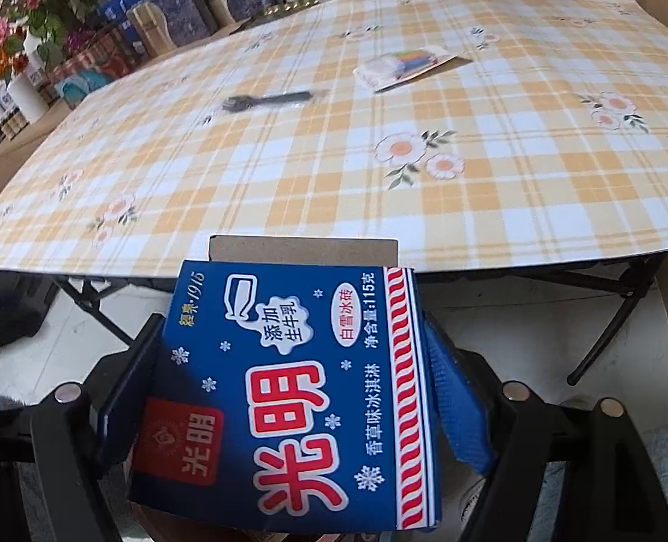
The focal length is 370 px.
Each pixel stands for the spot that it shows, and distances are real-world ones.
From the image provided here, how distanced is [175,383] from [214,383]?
1.1 cm

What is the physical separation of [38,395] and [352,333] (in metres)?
1.17

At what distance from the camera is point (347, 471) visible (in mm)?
81

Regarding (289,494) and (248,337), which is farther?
(248,337)

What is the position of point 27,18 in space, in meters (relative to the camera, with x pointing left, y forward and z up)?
(0.984, 0.671, 0.793)

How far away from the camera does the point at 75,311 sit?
3.169ft

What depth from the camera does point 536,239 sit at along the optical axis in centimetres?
18.8

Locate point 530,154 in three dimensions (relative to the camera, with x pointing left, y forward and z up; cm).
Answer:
(-14.0, 22.5, 7.6)

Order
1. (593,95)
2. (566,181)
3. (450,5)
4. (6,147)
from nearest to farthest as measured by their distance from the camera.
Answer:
(566,181), (593,95), (450,5), (6,147)

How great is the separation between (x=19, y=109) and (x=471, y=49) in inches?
60.94

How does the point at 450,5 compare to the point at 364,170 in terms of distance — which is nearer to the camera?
the point at 364,170

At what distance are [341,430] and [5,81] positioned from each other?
1518 millimetres

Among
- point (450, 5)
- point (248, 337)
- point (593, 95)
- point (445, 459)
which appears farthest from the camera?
point (445, 459)

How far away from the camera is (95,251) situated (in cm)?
28.4

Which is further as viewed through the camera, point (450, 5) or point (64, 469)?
point (450, 5)

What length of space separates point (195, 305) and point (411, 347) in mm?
64

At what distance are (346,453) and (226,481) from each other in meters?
0.03

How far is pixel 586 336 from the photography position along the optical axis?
0.59 meters

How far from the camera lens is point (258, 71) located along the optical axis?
0.43 metres

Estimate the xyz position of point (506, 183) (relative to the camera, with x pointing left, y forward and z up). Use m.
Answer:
(-0.113, 0.216, 0.053)

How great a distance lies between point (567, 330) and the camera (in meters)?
0.61

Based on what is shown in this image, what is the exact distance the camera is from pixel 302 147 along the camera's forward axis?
29.2cm

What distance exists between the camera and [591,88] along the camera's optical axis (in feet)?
0.82
